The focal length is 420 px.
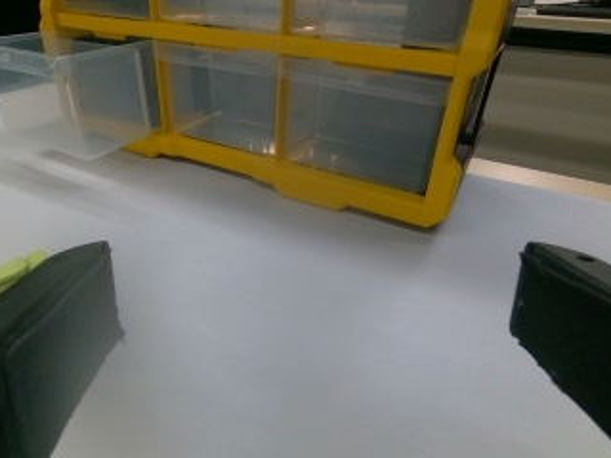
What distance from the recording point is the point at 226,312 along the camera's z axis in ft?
0.721

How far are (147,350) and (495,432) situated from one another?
0.511ft

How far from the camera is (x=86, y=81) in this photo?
29.3cm

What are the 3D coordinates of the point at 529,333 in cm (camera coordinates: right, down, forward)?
(4.7, 2.2, 9.1)

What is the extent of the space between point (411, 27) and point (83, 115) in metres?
0.237

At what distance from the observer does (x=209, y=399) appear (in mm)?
174

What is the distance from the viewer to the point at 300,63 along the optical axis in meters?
0.286

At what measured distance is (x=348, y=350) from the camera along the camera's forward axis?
0.671 ft

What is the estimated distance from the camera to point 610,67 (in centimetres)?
93.8

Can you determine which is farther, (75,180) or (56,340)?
(75,180)

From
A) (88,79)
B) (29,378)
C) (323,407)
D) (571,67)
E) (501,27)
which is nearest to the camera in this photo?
(29,378)

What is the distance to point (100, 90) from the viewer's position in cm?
30.5

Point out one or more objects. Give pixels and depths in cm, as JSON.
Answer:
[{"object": "organizer", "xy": [367, 187], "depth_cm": 30.4}, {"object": "open drawer", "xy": [62, 90], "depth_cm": 28.5}]

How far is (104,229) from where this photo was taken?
0.908 feet

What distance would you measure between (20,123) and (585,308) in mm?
398

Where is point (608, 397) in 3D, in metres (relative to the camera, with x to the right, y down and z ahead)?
(0.052, 0.029, 0.075)

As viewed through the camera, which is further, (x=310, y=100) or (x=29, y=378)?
(x=310, y=100)

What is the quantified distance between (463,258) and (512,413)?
114 millimetres
